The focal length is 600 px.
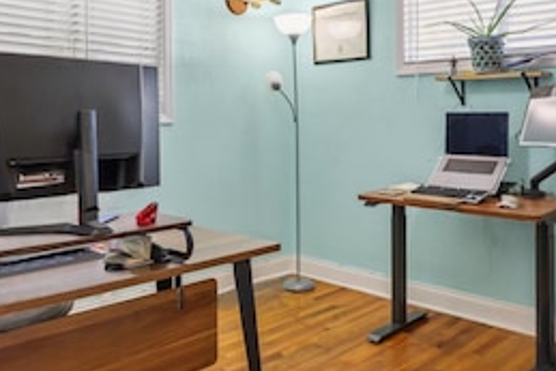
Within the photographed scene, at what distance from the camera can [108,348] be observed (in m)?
1.62

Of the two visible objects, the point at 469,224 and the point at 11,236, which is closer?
the point at 11,236

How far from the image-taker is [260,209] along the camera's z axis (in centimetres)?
418

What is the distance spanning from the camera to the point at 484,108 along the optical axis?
11.0ft

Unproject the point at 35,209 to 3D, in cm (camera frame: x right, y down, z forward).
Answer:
(-125, 11, 308)

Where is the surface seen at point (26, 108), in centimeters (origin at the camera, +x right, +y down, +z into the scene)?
(-63, -20, 148)

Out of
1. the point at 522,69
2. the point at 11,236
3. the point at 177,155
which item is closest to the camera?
the point at 11,236

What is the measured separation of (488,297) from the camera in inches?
135

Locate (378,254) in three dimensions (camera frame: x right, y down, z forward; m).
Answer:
(0.65, 0.43, 3.93)

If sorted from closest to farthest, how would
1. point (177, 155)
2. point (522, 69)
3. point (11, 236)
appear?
point (11, 236), point (522, 69), point (177, 155)

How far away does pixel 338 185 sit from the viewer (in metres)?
4.13

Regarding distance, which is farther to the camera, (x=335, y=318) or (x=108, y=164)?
(x=335, y=318)

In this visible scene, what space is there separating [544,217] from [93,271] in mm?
1864

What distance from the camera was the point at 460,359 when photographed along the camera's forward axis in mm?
2958

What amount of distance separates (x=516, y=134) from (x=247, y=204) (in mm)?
1772

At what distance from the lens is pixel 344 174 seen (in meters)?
4.08

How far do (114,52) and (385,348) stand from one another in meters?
2.19

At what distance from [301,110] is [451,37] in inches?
48.2

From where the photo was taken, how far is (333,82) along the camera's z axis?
13.4ft

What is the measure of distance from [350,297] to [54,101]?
109 inches

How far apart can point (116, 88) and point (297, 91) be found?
2737 mm

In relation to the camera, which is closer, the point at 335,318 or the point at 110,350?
the point at 110,350

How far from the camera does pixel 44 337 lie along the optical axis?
4.88 ft
